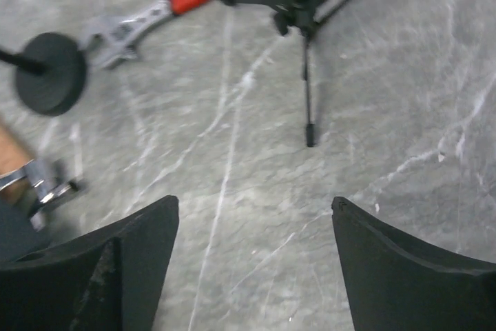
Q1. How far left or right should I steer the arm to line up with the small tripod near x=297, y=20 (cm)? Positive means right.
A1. 3.2

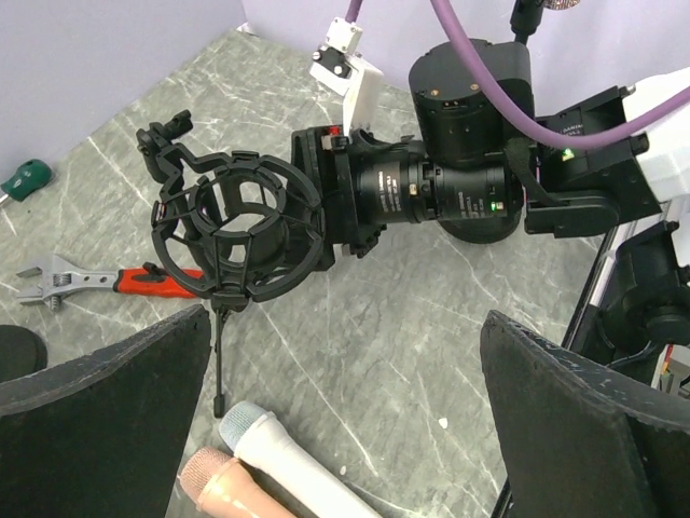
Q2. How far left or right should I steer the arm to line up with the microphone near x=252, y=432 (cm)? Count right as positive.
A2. -9.2

